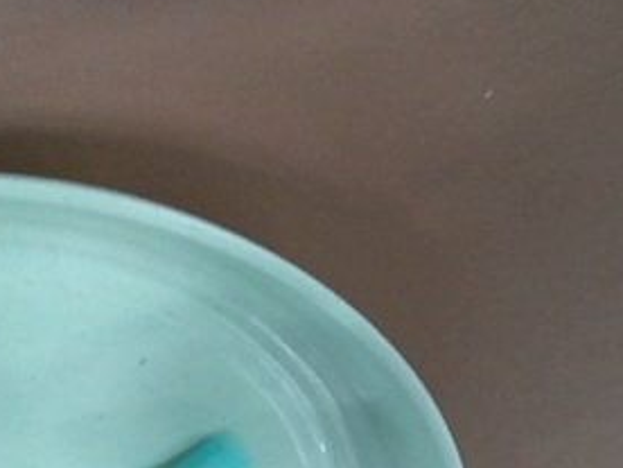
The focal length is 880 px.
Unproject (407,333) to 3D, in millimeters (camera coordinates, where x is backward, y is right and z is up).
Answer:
(-183, 20, -21)

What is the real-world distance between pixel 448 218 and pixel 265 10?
5.4 cm

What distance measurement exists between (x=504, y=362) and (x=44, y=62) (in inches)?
4.44

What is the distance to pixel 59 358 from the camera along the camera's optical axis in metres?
0.164

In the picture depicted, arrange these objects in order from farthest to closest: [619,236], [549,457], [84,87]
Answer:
1. [549,457]
2. [619,236]
3. [84,87]

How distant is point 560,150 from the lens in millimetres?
174

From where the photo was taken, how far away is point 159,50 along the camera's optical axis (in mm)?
150

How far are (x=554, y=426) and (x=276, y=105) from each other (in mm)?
101

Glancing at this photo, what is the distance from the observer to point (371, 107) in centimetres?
16.2

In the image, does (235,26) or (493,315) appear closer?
(235,26)

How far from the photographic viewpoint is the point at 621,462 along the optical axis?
0.691 feet

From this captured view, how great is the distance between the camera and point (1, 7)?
0.464 ft

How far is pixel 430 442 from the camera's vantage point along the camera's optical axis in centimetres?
16.8

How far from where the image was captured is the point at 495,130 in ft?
0.556

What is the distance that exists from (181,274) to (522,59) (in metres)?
0.073

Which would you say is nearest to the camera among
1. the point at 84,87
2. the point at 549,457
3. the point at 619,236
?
the point at 84,87

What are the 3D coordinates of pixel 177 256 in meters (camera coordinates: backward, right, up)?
(-0.153, -0.024, -0.004)

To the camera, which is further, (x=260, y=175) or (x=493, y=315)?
(x=493, y=315)

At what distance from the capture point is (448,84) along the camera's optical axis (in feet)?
0.538

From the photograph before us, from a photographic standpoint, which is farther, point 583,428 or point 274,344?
point 583,428

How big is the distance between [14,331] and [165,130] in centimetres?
4.7

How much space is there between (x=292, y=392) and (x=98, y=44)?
3.02 inches

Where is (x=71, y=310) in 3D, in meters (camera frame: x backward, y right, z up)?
(-0.161, -0.045, -0.014)
